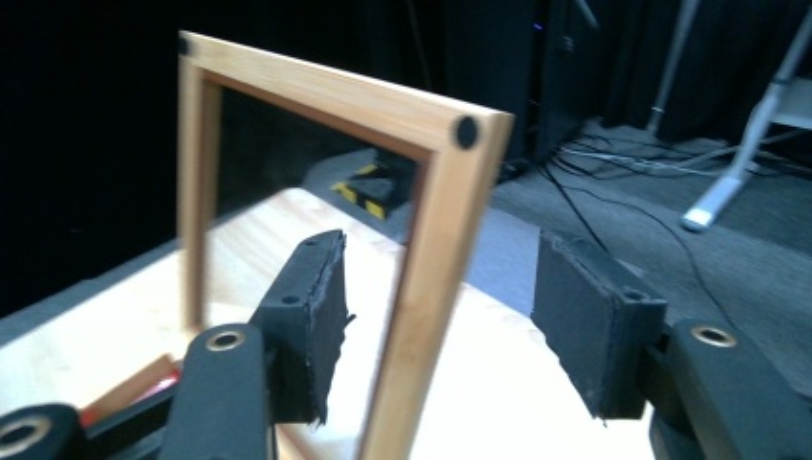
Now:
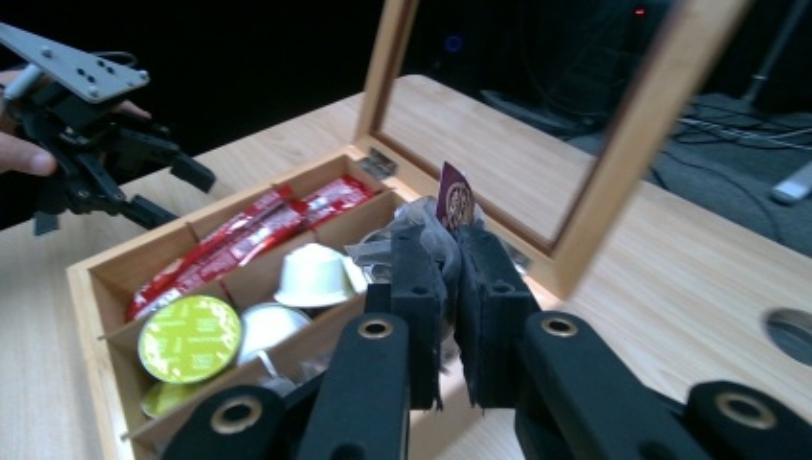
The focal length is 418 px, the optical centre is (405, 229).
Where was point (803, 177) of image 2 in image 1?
[709, 202]
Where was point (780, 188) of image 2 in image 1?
[689, 216]
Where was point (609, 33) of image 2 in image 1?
[514, 88]
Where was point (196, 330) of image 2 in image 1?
out of view
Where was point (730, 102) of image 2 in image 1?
[637, 134]
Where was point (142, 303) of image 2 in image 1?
out of view
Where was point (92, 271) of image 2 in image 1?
out of view
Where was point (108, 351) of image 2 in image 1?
out of view
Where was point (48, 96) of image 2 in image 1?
out of view
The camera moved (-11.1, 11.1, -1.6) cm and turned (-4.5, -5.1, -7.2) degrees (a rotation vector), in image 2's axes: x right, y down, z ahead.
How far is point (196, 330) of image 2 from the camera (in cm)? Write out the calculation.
Same point in image 1: out of view, so can't triangulate
Depth by eye ≈ 24.2 cm
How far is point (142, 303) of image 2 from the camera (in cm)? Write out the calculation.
Same point in image 1: out of view, so can't triangulate
Depth by eye ≈ 28.6 cm
